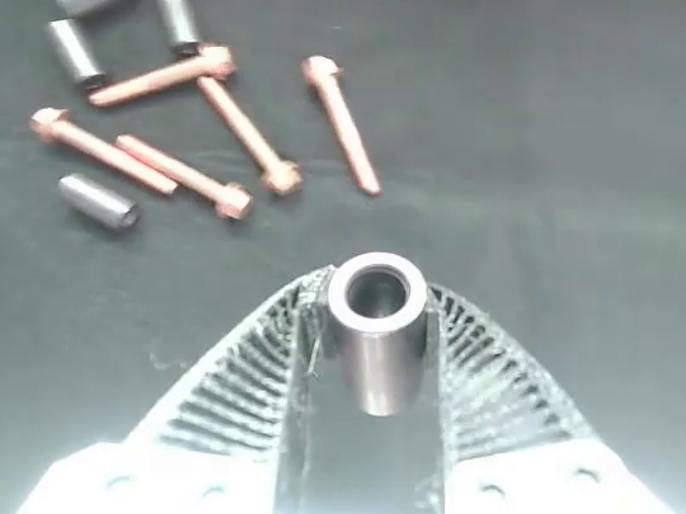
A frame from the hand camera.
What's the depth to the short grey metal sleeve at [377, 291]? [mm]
128

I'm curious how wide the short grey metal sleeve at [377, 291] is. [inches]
0.7

